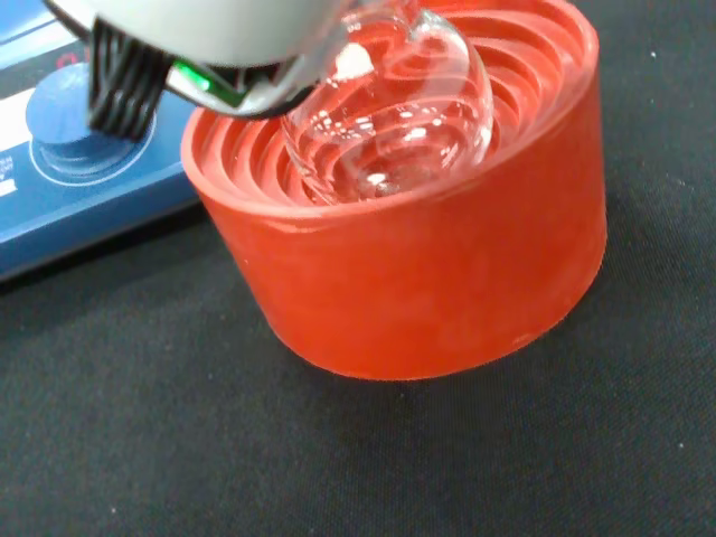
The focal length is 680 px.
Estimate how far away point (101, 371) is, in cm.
18.5
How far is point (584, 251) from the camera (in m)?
0.153
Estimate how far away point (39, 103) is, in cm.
20.9
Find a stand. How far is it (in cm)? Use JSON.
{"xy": [425, 270], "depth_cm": 13.1}
